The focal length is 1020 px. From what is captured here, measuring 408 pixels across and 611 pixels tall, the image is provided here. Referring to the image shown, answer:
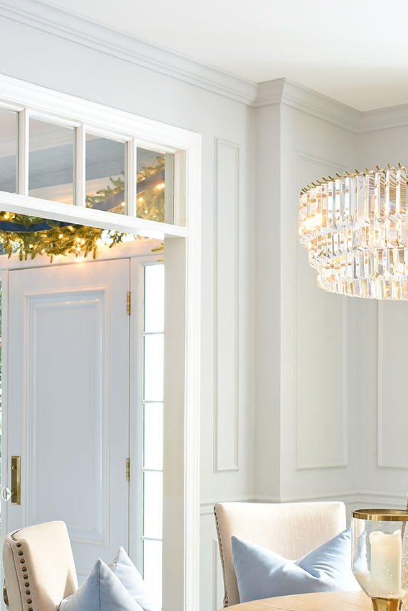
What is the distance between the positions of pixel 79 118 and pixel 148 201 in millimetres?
497

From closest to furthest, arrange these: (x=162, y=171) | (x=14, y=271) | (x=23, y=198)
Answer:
(x=23, y=198) → (x=162, y=171) → (x=14, y=271)

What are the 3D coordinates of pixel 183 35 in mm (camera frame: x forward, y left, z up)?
(4306, 85, 1085)

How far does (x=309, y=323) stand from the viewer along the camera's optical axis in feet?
16.5

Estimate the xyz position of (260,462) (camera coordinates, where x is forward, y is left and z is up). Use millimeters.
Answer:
(4793, -271, -747)

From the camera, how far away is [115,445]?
5074 mm

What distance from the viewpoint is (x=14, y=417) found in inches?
219

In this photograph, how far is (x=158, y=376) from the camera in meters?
4.97

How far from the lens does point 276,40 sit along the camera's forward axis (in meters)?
4.34

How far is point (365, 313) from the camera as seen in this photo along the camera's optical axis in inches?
209

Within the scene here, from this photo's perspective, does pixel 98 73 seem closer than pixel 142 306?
Yes

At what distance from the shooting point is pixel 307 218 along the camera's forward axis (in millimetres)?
3163

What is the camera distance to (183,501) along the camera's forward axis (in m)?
4.38

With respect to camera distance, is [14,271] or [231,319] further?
[14,271]

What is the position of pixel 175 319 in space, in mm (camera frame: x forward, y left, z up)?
(4499, 127, -64)

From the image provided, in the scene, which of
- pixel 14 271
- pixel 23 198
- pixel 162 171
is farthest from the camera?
pixel 14 271

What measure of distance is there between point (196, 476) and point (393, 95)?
207 cm

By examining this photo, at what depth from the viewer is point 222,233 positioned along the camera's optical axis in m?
4.74

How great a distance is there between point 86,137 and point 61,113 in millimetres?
176

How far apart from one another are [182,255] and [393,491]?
167 centimetres

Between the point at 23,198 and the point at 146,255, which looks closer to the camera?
the point at 23,198

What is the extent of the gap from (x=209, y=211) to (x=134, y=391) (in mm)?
982

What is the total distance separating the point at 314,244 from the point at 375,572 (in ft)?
3.91
